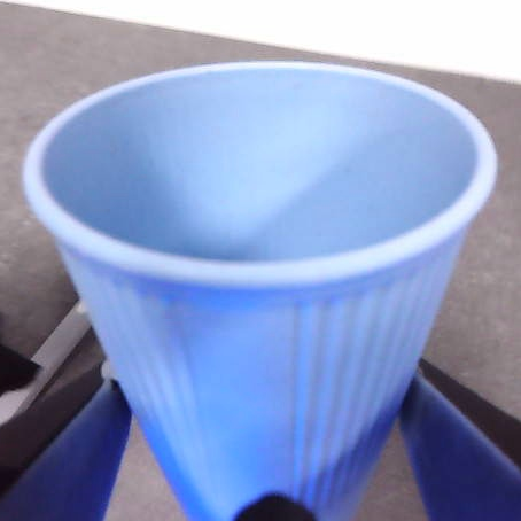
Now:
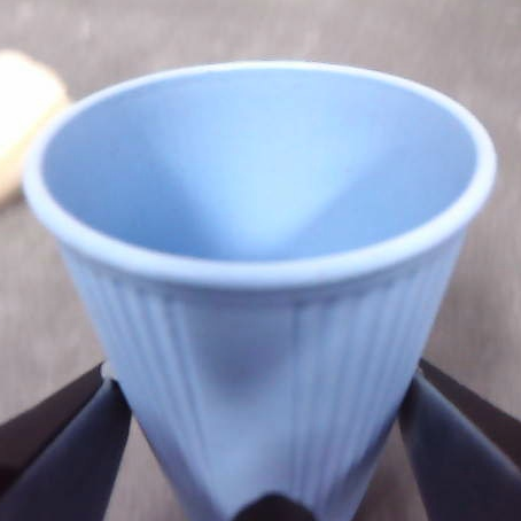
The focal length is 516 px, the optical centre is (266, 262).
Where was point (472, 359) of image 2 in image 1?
hidden
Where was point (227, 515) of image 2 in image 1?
moved
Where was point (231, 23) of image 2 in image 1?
hidden
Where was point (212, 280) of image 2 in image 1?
moved
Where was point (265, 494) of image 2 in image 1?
moved
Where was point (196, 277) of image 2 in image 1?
moved
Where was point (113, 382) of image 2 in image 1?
on the gripper
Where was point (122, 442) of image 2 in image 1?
on the gripper
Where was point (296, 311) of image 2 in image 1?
moved
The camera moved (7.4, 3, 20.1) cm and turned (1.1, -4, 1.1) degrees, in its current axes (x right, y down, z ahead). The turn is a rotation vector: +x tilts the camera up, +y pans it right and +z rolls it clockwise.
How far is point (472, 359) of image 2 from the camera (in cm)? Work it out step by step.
Match in image 1: hidden, so can't triangulate
Estimated depth ≈ 19.4 cm
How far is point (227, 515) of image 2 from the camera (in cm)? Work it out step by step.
Match in image 1: it moved, so can't triangulate
Estimated depth ≈ 10.6 cm
